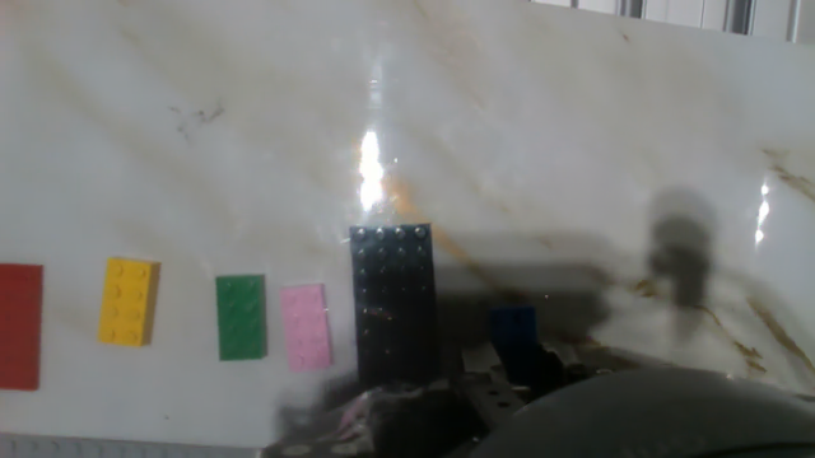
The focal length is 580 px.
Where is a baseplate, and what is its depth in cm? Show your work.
Location: (391, 249)
Edges: (355, 307), (434, 302)
Size in the image = sqrt((434 - 355)^2 + (307 - 302)^2) = 79 px
Actual size: about 3.1 cm
Distance = focal length * actual size / size in the image = 580 * 3.1 / 79 = 22.8 cm
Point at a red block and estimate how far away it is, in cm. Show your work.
Location: (21, 277)
Edges: (21, 265), (21, 389)
Size in the image = 389 - 265 = 124 px
Actual size: about 4.7 cm
Distance = focal length * actual size / size in the image = 580 * 4.7 / 124 = 22.0 cm
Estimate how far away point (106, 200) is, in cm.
22.1
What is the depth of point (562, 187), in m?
0.23
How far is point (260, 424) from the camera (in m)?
0.23
